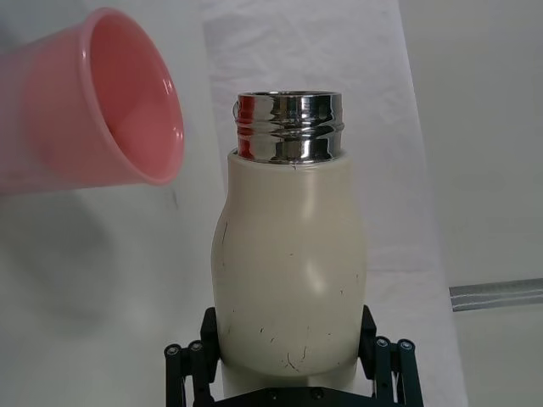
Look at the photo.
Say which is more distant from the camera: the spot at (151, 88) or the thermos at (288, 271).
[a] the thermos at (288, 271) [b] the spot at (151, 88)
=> [b]
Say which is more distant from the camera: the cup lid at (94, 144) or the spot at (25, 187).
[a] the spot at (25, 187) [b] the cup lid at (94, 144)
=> [a]
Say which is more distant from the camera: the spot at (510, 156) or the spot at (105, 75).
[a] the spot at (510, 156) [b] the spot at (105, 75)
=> [a]
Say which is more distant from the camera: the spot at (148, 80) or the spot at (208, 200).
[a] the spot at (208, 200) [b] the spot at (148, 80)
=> [a]
